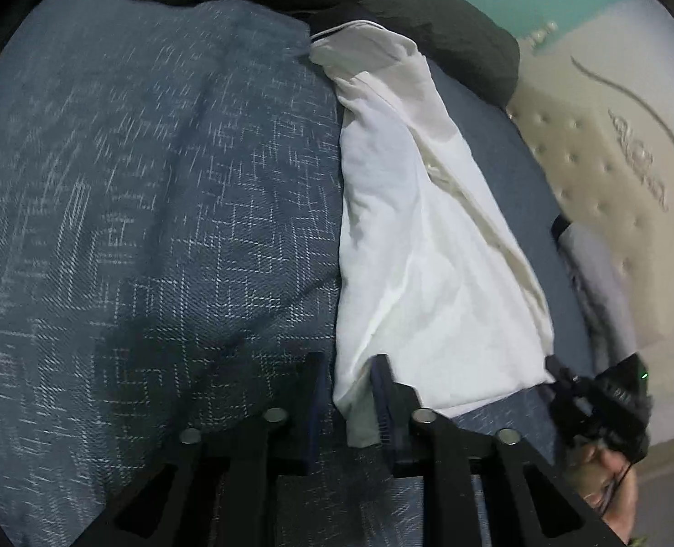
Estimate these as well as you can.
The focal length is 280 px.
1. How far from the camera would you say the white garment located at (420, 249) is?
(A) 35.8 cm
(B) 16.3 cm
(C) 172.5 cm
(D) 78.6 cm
B
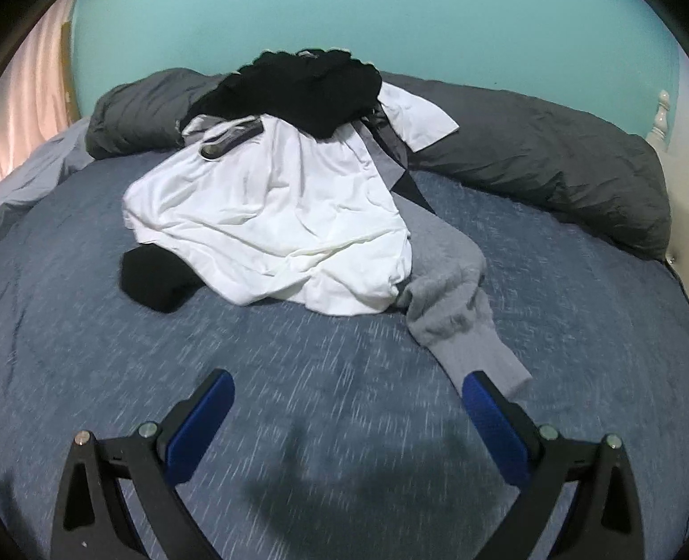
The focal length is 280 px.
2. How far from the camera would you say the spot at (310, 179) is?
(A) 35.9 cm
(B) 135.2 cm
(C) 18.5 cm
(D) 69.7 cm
A
